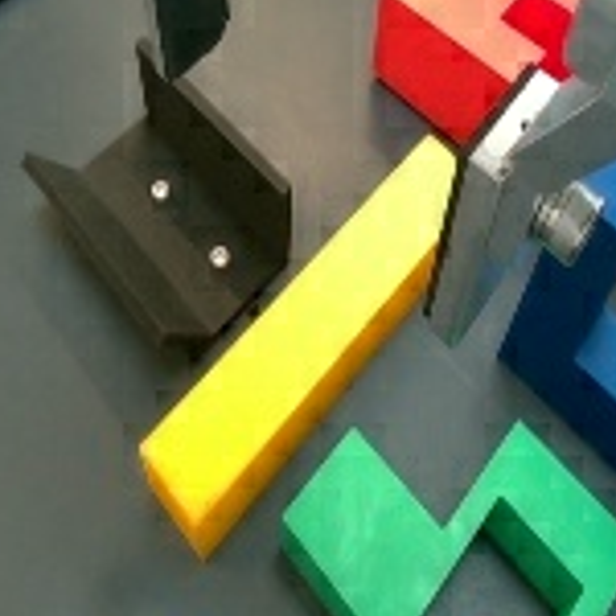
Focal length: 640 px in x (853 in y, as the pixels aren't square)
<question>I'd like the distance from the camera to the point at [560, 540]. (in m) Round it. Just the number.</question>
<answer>0.27</answer>
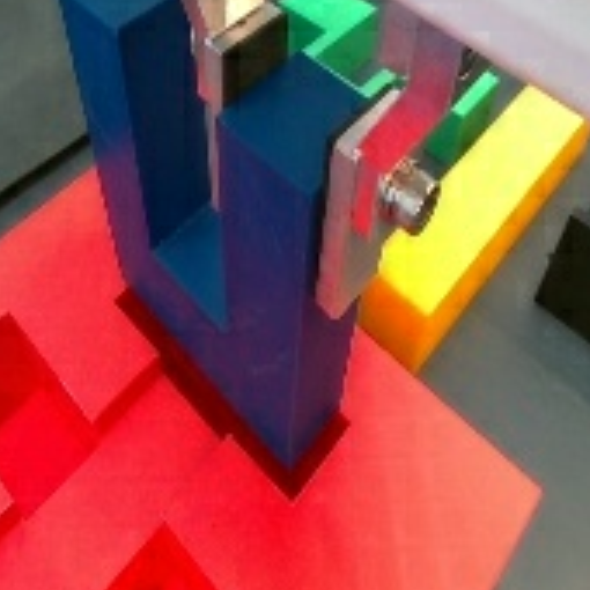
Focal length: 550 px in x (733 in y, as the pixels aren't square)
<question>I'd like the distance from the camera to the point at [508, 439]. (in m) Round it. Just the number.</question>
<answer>0.27</answer>
